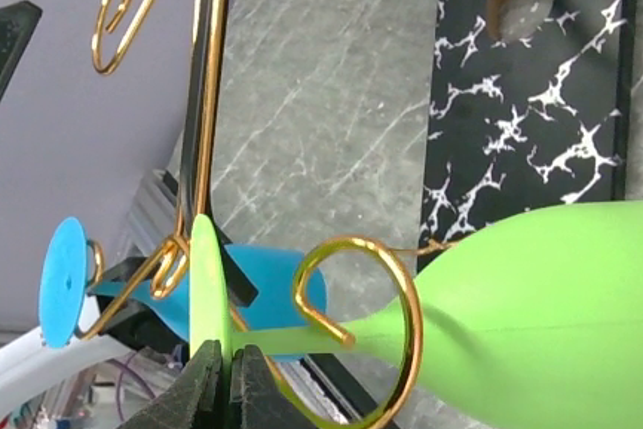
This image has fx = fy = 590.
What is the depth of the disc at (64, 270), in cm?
33.1
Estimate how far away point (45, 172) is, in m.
0.78
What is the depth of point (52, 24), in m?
0.68
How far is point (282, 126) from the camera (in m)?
0.63
